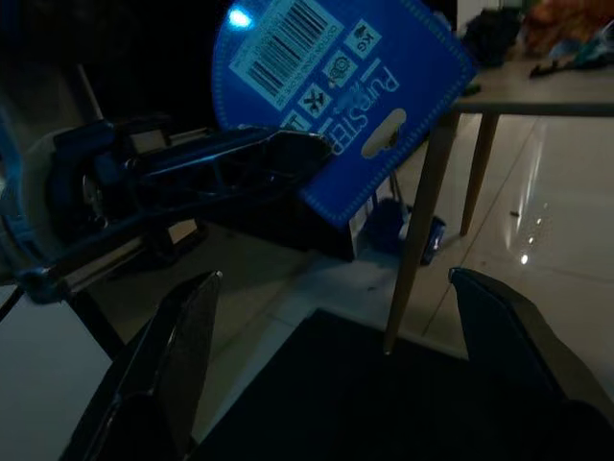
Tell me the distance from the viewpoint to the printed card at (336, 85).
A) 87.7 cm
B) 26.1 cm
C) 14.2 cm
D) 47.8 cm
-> C)
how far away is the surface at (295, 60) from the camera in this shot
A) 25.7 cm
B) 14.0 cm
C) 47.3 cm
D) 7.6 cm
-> B)
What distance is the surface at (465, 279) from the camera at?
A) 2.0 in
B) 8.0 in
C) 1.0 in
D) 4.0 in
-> D)
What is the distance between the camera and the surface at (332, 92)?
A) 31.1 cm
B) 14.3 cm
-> B)
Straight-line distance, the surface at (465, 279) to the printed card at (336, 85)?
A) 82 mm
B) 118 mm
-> A)
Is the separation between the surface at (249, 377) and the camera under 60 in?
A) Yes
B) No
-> A)
